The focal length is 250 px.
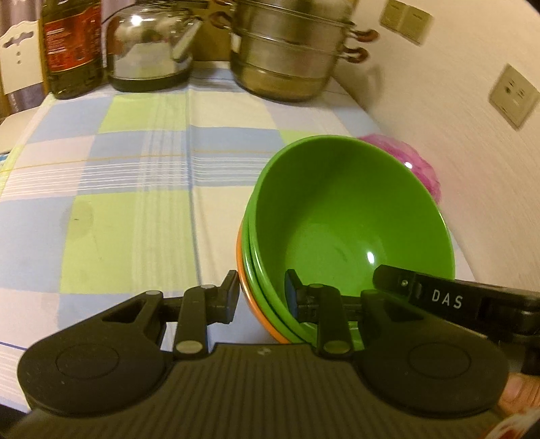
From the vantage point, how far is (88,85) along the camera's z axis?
44.3 centimetres

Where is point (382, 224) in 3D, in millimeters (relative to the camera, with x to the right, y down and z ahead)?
(97, 8, 189)

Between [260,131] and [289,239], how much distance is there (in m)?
0.323

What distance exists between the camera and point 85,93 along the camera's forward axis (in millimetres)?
451

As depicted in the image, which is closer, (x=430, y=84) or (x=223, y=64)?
(x=430, y=84)

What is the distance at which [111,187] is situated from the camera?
0.321 meters

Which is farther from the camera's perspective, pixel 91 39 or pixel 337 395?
pixel 91 39

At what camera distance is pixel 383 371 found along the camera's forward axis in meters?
0.047

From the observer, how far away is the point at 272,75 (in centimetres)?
48.2

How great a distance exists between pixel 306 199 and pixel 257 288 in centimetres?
9.8

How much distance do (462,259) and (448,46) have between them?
0.442m

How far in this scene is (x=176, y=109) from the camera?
459 millimetres

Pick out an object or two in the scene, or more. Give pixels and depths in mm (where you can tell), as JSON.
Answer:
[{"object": "steel tiered steamer pot", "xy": [290, 51], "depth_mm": 433}, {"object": "orange bowl", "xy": [245, 287]}, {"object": "steel kettle", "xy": [152, 57], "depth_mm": 432}, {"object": "checked tablecloth", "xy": [135, 189], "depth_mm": 329}]

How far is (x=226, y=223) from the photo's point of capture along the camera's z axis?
323mm

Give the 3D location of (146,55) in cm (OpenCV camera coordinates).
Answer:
(-25.4, -34.4, 42.2)

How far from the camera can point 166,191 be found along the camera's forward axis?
33.9 centimetres

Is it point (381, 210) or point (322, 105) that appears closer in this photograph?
point (381, 210)

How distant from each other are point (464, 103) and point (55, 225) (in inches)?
28.69
